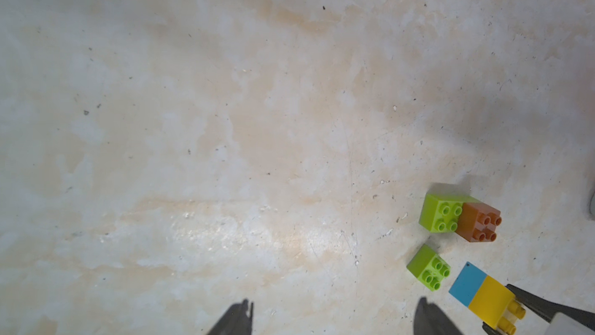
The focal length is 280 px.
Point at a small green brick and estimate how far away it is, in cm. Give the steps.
Pixel: (427, 266)
Opposite edges: (415, 255), (442, 279)
Apparent size = sqrt((442 - 415)**2 + (279 - 255)**2) = 36 px
Real size ~ 3.7 cm
Depth = focal length * real size / apparent size = 280 * 3.7 / 36 = 28.8 cm
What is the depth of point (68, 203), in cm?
17.8
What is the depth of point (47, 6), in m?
0.153
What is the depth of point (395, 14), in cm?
22.8
